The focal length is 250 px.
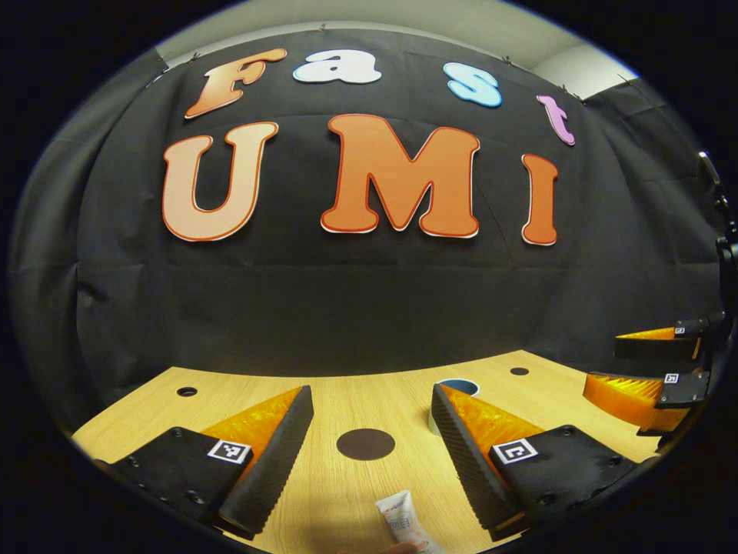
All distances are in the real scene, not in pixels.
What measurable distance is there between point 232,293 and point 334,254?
235 mm

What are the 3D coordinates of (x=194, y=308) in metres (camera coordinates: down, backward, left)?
(0.079, -0.446, 0.392)

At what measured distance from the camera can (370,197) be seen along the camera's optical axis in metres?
0.457

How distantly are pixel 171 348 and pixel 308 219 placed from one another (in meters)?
0.504

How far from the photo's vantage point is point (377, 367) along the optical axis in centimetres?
53.1

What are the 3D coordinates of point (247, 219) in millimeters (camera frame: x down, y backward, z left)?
(-128, -428, 238)

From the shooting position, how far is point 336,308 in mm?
496

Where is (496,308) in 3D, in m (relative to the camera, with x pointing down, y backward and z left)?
(0.089, -0.562, -0.324)

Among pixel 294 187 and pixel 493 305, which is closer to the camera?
pixel 294 187

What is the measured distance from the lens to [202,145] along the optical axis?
0.402m

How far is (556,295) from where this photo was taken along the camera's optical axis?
585mm

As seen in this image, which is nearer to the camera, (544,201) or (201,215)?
(201,215)

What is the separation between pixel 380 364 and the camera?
53.1 centimetres

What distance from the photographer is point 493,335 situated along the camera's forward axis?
0.576 meters

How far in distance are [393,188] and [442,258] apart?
0.656 feet

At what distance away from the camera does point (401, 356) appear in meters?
0.539

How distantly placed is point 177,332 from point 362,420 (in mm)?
477

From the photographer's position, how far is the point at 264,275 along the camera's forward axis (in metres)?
0.460

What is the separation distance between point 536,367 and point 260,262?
2.440 ft

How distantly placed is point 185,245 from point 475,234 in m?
0.639
